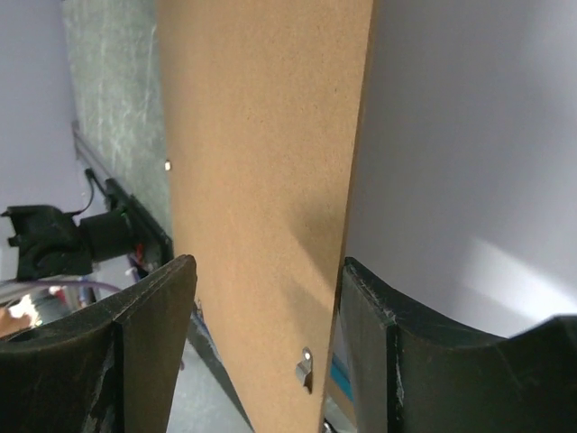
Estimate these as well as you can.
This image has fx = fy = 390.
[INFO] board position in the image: (x=261, y=162)
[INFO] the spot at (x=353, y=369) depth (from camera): 11.4 centimetres
